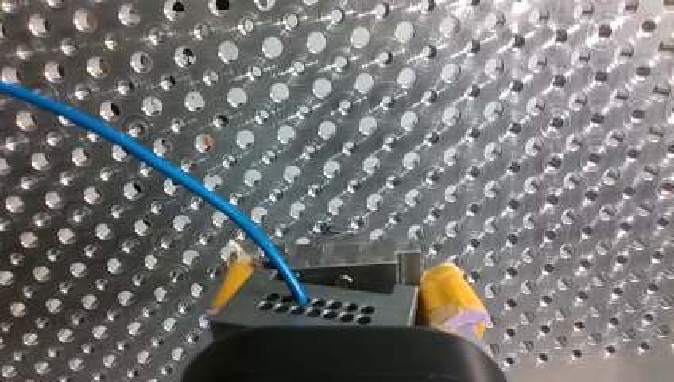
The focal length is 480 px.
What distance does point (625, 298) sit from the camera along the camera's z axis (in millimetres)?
277

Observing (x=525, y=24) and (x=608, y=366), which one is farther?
(x=608, y=366)

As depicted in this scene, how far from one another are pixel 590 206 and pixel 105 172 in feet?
0.83

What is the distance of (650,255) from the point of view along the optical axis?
10.53 inches

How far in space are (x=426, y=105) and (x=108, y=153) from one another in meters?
0.16

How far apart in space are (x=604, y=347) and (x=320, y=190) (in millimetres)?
198

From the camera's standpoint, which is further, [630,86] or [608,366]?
[608,366]

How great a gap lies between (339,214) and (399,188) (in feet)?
0.11

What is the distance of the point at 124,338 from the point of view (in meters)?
0.28

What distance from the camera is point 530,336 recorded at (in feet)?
0.94

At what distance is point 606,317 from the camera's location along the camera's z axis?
0.923 ft

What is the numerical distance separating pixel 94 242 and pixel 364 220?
0.14m

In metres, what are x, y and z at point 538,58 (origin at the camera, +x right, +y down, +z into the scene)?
(0.094, -0.069, 0.227)

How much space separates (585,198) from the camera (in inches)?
10.00

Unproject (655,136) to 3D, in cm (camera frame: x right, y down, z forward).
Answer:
(16.1, -3.5, 24.3)

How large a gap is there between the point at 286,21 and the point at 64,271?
0.18 metres

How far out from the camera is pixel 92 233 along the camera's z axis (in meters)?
0.25

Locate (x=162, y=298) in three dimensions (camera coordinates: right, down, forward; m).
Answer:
(-0.099, 0.053, 0.271)

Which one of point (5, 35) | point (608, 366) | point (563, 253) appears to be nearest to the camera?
point (5, 35)

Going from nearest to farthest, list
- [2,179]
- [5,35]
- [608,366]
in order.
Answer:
[5,35]
[2,179]
[608,366]

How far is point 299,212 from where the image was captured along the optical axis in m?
0.25

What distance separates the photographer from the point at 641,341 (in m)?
0.29

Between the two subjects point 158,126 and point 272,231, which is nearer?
point 158,126
